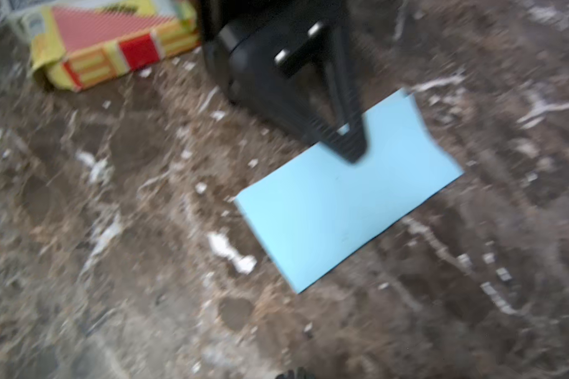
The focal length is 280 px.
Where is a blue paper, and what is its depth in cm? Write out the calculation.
Position in the image: (324, 203)
Endpoints: (318, 144), (379, 233)
Span in pixels = sqrt((379 - 318)**2 + (233 - 144)**2) = 108 px
True span ~ 5.8 cm
Depth = focal length * true span / span in pixels = 280 * 5.8 / 108 = 15.0 cm
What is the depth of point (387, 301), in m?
0.137
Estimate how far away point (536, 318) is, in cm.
13.5
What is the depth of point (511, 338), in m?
0.131
